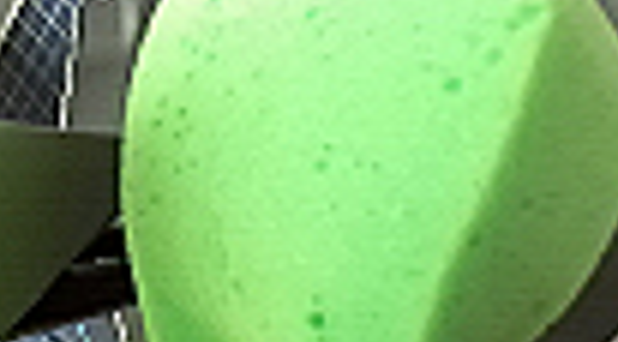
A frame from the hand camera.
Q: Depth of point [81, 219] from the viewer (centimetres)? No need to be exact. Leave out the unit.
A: 17
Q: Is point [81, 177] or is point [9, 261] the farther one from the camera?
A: point [81, 177]
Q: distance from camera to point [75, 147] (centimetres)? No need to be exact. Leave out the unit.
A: 17
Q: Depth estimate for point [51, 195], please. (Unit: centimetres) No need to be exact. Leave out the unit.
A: 16
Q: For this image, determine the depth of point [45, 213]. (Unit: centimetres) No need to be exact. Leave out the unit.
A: 16
